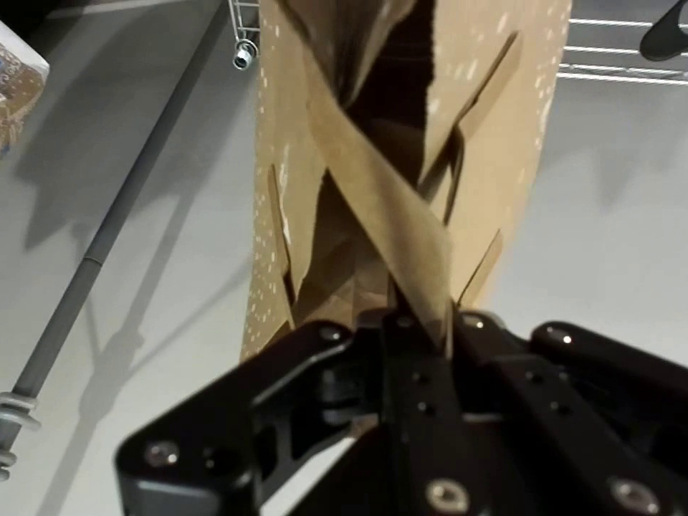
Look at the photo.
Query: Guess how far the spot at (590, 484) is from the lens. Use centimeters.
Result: 7.3
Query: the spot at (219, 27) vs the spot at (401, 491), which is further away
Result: spot at (219, 27)
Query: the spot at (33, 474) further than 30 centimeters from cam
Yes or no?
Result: yes
